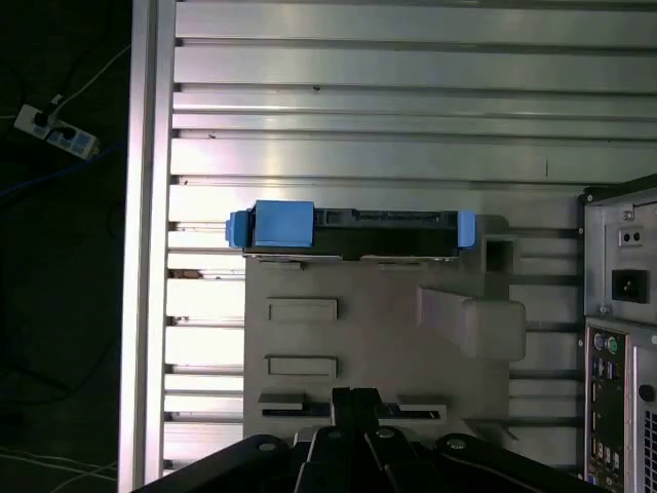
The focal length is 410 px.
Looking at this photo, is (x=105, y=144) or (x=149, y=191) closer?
(x=149, y=191)

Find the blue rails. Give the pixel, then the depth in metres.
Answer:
[279, 225], 0.183 metres

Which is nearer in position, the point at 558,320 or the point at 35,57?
the point at 558,320

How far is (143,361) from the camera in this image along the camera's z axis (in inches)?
13.49

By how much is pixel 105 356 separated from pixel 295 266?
1.049 metres

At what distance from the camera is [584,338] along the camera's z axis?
0.333 meters

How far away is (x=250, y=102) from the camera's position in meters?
0.347

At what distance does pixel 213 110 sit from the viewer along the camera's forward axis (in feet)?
1.143

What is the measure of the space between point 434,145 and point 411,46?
8.9cm

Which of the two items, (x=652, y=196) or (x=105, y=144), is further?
(x=105, y=144)

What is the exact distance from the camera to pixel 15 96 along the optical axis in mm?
1159

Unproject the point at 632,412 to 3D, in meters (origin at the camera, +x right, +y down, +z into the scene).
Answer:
(0.217, 0.114, 0.285)

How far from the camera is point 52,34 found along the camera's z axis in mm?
1173

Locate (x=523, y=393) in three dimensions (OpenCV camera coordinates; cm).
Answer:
(16.5, 12.0, 33.9)

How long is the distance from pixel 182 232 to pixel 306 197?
10.9 cm

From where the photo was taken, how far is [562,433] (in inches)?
13.26

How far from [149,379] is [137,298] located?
6.9cm

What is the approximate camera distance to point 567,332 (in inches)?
13.44
